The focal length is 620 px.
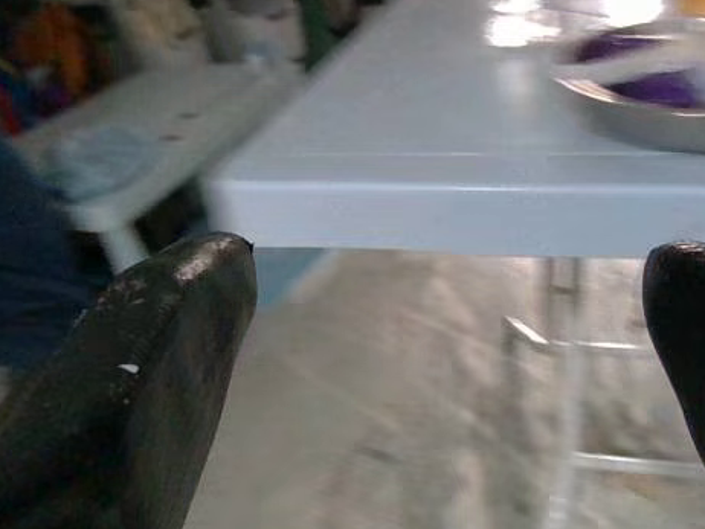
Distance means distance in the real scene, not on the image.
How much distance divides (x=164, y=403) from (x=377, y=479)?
971mm

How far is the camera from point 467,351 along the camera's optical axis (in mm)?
1162

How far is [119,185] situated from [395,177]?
81.4 cm

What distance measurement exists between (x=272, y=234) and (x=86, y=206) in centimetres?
75.7

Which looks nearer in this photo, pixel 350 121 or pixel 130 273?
pixel 130 273

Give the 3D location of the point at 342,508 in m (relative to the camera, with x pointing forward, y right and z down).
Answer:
(0.955, -0.013, 0.366)

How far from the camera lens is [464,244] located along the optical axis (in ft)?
0.953

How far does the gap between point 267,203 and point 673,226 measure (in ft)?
0.639

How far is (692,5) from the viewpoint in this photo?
0.392 meters

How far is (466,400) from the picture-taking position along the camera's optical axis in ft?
3.513

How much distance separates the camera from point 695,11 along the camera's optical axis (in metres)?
0.391

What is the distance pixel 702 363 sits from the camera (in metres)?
0.079

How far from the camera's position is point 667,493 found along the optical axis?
87.0 centimetres

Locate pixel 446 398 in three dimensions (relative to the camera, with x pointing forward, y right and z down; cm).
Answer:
(107.9, 16.4, 23.2)

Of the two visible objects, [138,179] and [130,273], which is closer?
[130,273]

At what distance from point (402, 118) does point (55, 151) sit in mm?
910

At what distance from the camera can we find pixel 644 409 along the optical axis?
3.166ft

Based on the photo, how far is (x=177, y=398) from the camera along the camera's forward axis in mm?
71

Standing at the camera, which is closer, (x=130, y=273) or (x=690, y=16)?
(x=130, y=273)

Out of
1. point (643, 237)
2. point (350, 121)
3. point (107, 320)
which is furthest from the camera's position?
point (350, 121)

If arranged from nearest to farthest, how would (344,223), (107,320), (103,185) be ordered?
(107,320) → (344,223) → (103,185)

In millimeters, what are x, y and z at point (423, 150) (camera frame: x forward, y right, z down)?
(334, 39, -63)
